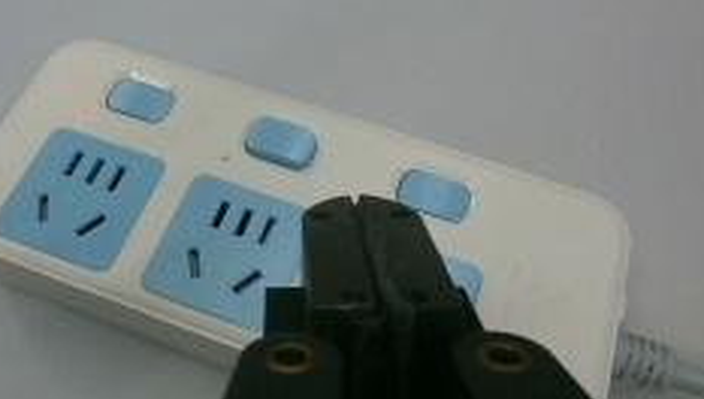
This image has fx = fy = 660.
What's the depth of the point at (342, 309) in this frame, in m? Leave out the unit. 0.082
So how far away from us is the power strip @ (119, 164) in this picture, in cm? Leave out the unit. 16.8
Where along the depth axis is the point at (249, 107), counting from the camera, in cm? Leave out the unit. 18.0
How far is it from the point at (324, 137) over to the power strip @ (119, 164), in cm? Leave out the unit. 5.5
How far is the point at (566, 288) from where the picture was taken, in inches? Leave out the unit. 6.5
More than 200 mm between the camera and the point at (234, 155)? nope
